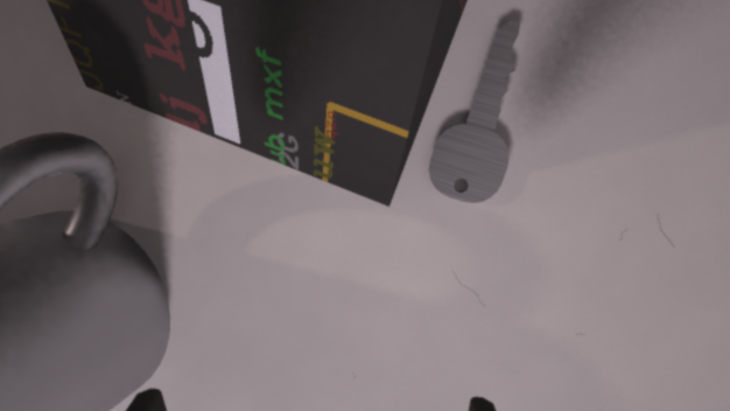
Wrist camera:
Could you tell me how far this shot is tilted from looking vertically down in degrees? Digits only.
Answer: 14
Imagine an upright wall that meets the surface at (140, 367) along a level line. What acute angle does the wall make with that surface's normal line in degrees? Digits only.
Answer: 90
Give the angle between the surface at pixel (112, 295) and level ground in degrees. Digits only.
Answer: 90
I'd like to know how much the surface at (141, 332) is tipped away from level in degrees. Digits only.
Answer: 90
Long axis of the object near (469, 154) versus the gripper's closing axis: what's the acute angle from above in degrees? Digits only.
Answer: 75
